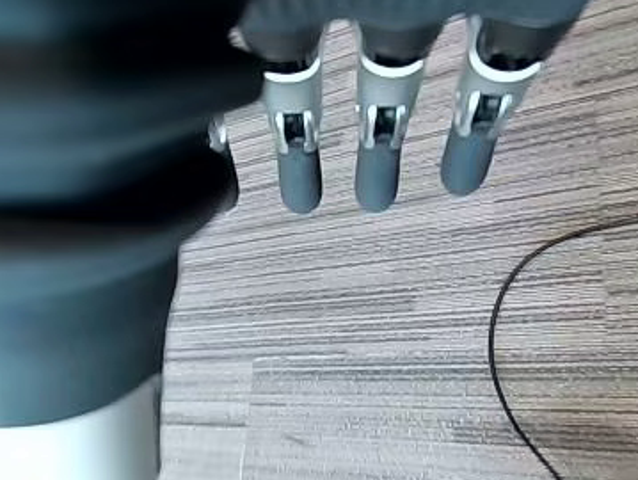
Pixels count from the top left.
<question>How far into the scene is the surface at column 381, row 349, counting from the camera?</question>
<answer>around 70.8cm</answer>
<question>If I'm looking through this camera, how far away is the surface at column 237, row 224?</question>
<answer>around 88.3cm</answer>
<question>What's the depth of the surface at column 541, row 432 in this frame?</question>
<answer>around 60.2cm</answer>
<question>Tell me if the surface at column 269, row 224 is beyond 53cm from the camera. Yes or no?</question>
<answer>yes</answer>
